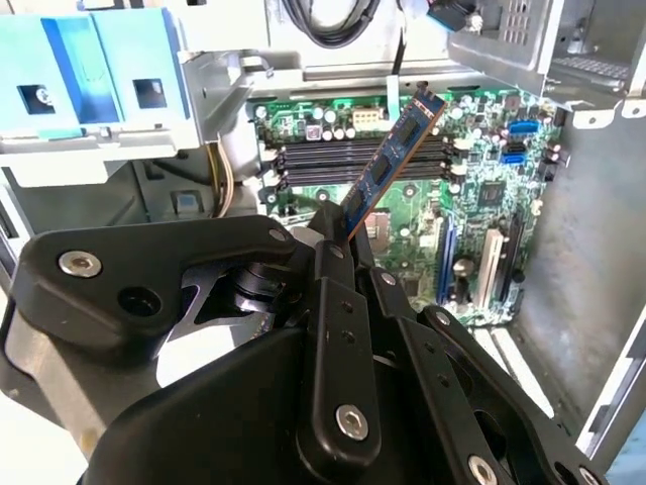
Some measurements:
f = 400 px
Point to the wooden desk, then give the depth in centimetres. There isn't a wooden desk in this view.
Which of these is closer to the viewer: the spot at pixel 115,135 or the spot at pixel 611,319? The spot at pixel 115,135 is in front.
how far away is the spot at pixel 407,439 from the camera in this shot Its depth is about 7.3 cm.
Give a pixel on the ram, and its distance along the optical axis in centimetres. 390,167, 13.3 cm
